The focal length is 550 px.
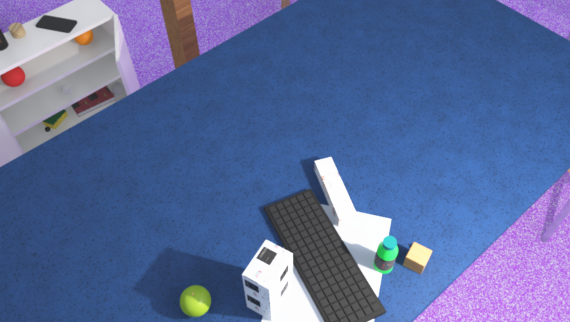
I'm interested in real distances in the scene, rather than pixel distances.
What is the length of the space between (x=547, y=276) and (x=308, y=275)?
55.43 inches

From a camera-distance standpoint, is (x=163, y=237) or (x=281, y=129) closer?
(x=163, y=237)

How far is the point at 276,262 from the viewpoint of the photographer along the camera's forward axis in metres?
1.093

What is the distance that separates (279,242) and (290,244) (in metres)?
0.035

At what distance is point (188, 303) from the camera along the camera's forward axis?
115.7cm

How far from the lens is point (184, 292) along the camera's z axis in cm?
117.6

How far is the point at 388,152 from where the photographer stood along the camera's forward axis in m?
1.467

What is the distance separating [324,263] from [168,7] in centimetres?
131.2

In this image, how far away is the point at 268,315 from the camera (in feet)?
3.856

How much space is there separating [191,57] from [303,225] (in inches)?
48.18

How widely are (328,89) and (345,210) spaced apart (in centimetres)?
44.2

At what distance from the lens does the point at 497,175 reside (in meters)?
1.419

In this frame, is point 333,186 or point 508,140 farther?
point 508,140

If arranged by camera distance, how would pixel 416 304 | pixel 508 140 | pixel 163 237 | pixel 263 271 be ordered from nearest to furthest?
1. pixel 263 271
2. pixel 416 304
3. pixel 163 237
4. pixel 508 140

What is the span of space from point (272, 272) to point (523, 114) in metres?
0.906

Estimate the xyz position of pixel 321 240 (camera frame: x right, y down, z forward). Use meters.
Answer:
(0.086, 0.188, 1.291)

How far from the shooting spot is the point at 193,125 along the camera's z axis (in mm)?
1530

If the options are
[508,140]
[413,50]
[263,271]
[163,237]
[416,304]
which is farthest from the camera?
[413,50]

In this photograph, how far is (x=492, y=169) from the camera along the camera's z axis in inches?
56.32

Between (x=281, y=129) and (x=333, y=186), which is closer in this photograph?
(x=333, y=186)

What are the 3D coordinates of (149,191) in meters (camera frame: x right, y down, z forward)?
(-0.346, 0.077, 1.398)

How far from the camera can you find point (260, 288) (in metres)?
1.079

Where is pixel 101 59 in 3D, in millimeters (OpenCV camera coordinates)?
(-784, -434, 2351)
